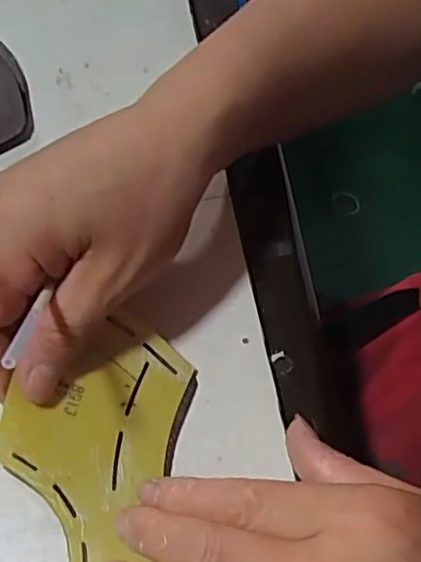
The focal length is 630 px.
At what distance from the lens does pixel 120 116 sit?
0.813 ft

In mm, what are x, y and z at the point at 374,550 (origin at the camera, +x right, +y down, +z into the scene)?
(48, 79, 179)

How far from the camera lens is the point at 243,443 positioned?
25.0 cm

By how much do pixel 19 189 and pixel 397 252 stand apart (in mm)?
1229

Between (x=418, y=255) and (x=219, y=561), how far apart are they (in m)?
1.271

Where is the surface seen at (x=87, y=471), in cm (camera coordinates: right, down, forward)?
(-4.8, 7.5, 23.5)

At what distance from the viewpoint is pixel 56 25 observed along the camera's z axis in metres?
0.378

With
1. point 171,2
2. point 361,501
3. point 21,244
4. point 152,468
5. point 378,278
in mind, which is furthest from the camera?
point 378,278

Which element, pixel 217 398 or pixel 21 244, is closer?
pixel 21 244

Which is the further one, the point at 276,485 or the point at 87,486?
the point at 87,486

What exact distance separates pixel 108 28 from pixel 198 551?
0.304 metres

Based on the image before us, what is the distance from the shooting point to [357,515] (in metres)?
0.187

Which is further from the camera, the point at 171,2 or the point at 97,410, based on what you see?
the point at 171,2

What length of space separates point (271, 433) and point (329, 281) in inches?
44.60

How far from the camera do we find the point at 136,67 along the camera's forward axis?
364 millimetres

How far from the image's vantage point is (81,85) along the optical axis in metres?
0.357

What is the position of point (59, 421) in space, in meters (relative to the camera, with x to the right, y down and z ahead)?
(-0.060, 0.056, 0.239)

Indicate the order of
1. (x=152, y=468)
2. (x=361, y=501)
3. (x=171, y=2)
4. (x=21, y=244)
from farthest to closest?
(x=171, y=2) → (x=152, y=468) → (x=21, y=244) → (x=361, y=501)

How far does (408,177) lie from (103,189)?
1157 mm

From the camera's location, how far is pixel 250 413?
0.258 metres

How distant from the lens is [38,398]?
233mm

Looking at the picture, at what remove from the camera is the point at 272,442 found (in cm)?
25.0
